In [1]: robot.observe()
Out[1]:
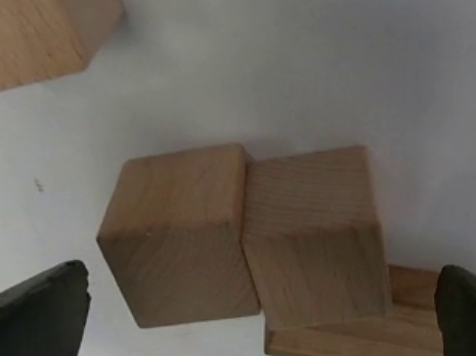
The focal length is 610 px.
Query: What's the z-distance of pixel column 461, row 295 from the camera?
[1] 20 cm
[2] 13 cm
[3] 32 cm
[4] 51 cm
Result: [2] 13 cm
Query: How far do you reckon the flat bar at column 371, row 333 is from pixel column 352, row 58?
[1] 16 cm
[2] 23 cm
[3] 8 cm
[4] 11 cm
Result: [3] 8 cm
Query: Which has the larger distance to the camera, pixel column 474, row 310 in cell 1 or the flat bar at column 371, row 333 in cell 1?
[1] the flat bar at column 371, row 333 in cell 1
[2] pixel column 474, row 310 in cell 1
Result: [1] the flat bar at column 371, row 333 in cell 1
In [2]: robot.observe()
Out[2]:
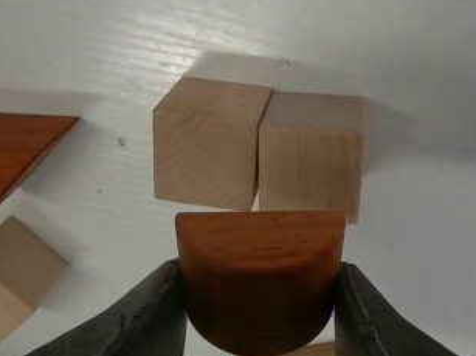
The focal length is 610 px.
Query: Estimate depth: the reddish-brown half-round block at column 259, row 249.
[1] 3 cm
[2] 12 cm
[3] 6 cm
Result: [2] 12 cm
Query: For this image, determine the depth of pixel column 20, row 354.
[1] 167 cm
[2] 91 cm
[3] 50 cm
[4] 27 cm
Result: [4] 27 cm
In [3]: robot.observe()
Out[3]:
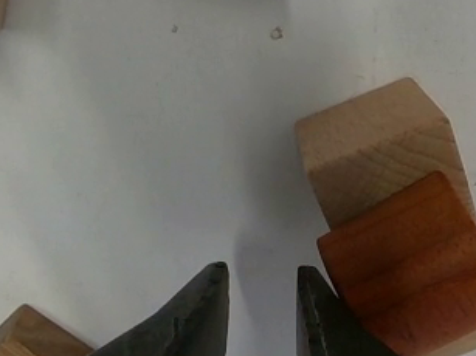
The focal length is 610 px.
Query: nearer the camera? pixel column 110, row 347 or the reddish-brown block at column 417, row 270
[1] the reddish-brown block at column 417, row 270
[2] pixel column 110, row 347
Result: [2] pixel column 110, row 347
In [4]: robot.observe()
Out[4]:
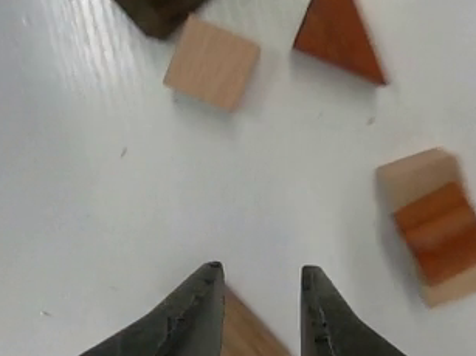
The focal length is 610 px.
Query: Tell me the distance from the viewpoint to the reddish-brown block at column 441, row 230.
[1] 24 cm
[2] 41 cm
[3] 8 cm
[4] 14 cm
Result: [1] 24 cm
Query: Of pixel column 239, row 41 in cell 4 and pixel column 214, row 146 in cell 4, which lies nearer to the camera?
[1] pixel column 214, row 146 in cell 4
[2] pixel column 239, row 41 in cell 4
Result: [2] pixel column 239, row 41 in cell 4
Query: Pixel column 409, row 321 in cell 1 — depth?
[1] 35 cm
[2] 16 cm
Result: [2] 16 cm
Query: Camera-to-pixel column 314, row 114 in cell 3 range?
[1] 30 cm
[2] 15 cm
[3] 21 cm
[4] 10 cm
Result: [2] 15 cm
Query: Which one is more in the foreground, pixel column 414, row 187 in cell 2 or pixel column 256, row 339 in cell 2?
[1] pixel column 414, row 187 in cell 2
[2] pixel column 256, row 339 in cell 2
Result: [2] pixel column 256, row 339 in cell 2
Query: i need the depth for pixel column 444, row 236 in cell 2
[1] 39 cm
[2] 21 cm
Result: [2] 21 cm
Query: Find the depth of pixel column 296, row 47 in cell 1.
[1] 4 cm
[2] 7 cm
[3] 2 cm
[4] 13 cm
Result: [4] 13 cm
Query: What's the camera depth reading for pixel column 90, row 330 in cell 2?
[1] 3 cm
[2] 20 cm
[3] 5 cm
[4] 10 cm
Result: [4] 10 cm
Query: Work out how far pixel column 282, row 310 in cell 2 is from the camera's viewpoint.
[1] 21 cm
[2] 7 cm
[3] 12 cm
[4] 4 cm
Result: [3] 12 cm
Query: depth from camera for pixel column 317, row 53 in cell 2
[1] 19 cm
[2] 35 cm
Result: [1] 19 cm
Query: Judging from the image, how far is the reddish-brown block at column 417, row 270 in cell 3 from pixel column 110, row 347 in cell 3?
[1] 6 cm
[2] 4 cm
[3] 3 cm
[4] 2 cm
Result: [1] 6 cm
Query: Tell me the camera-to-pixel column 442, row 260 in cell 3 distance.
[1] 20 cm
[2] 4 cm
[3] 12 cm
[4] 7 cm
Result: [3] 12 cm
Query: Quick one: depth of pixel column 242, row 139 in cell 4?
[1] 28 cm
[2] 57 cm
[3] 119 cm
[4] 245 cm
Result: [1] 28 cm
